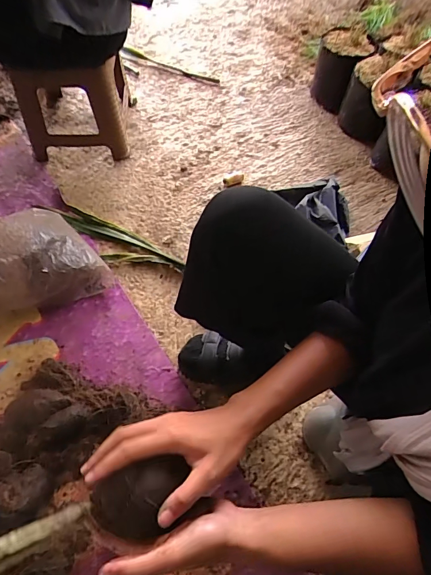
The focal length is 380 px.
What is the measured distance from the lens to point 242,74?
121.3cm

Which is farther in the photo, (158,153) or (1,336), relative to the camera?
(158,153)

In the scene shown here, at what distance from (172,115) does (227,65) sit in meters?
0.295

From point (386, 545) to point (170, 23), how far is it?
154.0 cm

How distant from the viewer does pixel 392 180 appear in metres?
1.054

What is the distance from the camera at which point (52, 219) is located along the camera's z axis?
812 mm

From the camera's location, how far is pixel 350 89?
1015 mm

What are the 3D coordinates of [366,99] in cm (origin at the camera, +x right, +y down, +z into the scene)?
(41.0, -51.1, 103.4)

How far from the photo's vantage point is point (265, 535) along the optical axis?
0.322 meters

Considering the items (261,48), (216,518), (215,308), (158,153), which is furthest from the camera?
(261,48)

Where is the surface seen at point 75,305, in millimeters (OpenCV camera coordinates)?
(-301, 39, 819)

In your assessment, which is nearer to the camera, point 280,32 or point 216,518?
point 216,518

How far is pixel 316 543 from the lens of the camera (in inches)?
13.03

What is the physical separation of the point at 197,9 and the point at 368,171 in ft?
2.929

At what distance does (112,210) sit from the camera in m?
0.945

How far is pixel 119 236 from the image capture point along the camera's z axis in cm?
90.8

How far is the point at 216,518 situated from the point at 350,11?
5.512 feet

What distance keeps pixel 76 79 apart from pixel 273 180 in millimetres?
523

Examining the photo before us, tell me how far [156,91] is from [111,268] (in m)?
0.636

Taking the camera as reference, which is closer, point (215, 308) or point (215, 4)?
point (215, 308)

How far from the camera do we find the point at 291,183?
1017mm

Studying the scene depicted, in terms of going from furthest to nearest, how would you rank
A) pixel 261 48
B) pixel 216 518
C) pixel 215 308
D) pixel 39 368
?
pixel 261 48
pixel 39 368
pixel 215 308
pixel 216 518

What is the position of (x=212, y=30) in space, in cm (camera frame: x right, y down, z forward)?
(-0.9, -88.7, 131.3)
